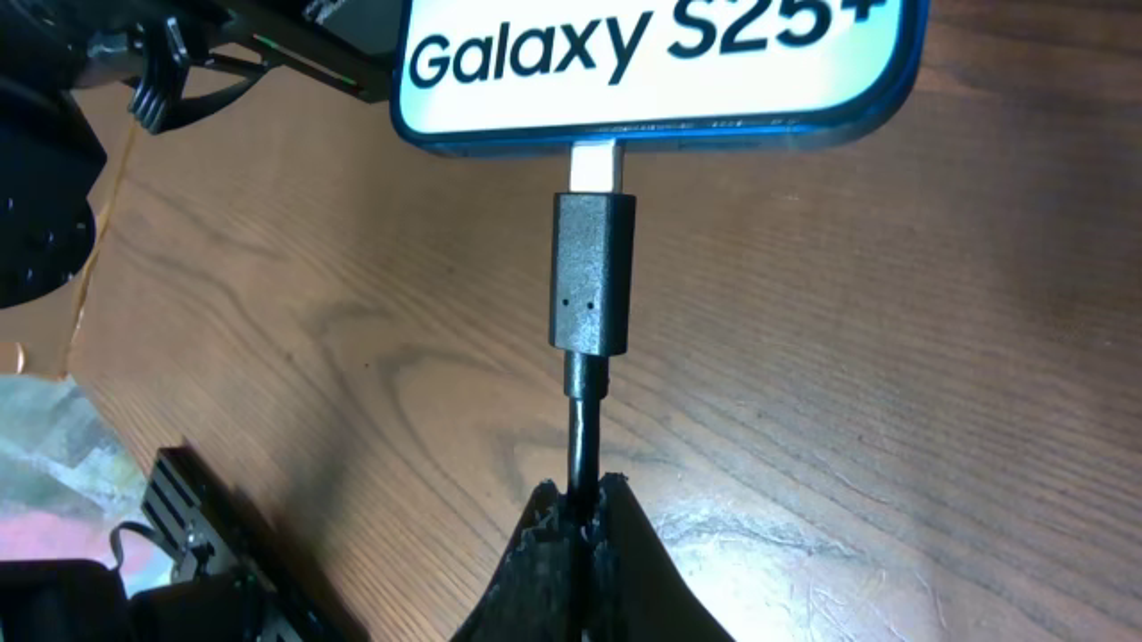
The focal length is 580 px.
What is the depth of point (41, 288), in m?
0.17
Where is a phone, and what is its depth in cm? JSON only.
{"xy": [529, 74], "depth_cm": 8.2}
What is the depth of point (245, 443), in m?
0.47
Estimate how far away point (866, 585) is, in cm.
21.5
